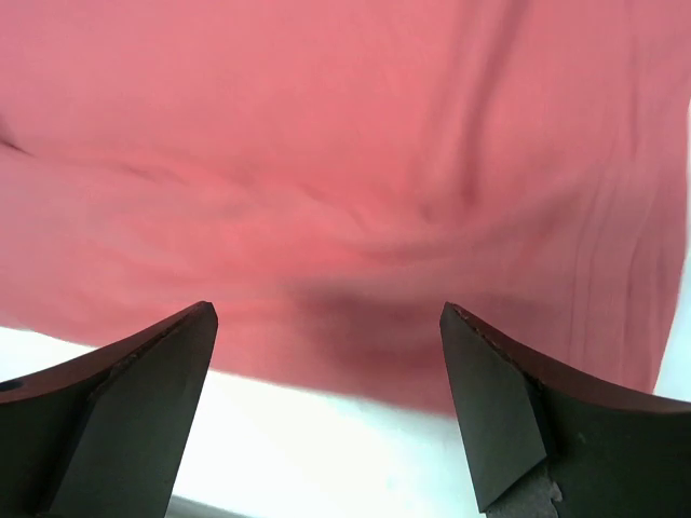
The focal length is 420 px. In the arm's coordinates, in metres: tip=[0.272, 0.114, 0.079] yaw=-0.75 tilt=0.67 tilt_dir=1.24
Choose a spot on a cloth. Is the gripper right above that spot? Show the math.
Cloth: at (327, 169)
Spot straight below the gripper: (378, 259)
Offset right in the picture ≈ -0.027 m
Offset up in the picture ≈ 0.044 m
Picture right, in the arm's axes = (cos(yaw), sin(yaw)) = (cos(-0.75), sin(-0.75)) = (0.732, -0.682)
Picture up, in the arm's axes = (-sin(yaw), cos(yaw)) = (0.682, 0.732)
Move = offset right × picture right + offset up × picture up = -0.027 × (0.732, -0.682) + 0.044 × (0.682, 0.732) = (0.010, 0.051) m
Goal = tip + move = (0.272, 0.114) + (0.010, 0.051) = (0.282, 0.165) m
Length of the move = √(0.010² + 0.051²) = 0.052 m
Lined up (within 0.02 m)? 0.052 ≥ 0.02, so no
